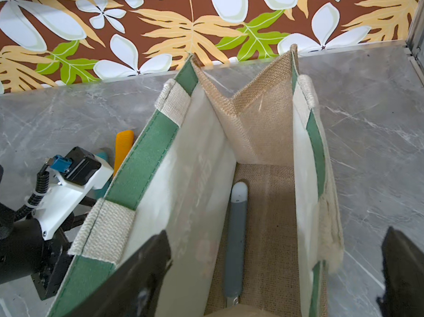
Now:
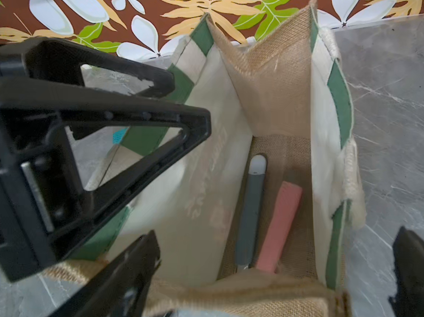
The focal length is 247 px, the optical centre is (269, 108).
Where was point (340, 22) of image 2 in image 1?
[319, 45]
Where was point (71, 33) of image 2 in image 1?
[44, 50]
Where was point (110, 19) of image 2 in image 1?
[88, 37]
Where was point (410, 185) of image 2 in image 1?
[384, 209]
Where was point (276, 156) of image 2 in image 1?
[259, 181]
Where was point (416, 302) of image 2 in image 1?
on the gripper
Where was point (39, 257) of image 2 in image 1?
moved
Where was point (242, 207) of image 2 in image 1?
[225, 235]
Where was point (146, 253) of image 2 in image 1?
on the gripper
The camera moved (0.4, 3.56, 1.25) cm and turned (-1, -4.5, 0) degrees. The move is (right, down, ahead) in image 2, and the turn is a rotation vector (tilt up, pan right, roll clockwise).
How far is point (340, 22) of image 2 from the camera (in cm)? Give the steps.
Same point in image 1: (319, 45)
Lens distortion: small, but non-square pixels can throw off triangulation
Depth ≈ 60.5 cm
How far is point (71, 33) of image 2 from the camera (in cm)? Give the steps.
Same point in image 1: (44, 50)
Lens distortion: small, but non-square pixels can throw off triangulation
Depth ≈ 64.6 cm
